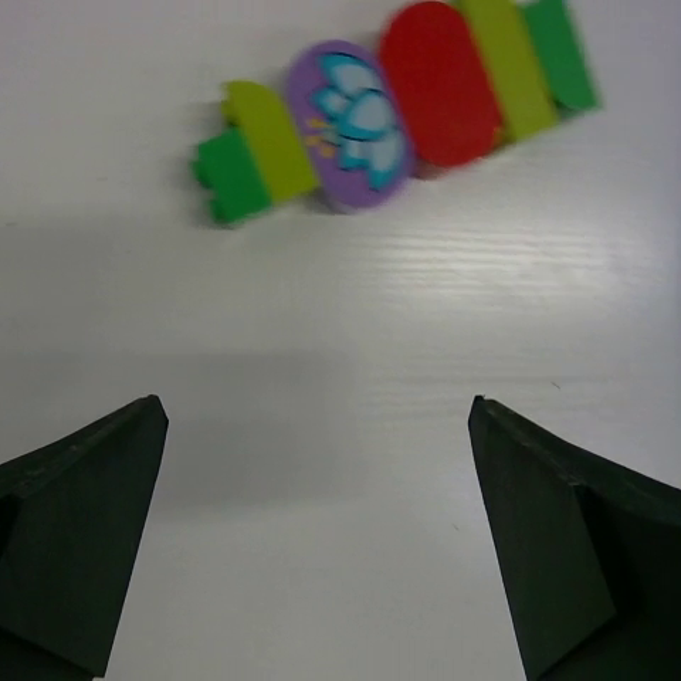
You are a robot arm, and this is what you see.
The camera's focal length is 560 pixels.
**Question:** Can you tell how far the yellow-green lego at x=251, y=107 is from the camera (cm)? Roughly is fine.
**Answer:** 20 centimeters.

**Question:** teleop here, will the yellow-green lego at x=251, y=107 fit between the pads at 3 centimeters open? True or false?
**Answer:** True.

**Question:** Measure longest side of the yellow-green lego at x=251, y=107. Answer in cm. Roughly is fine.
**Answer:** 5 centimeters.

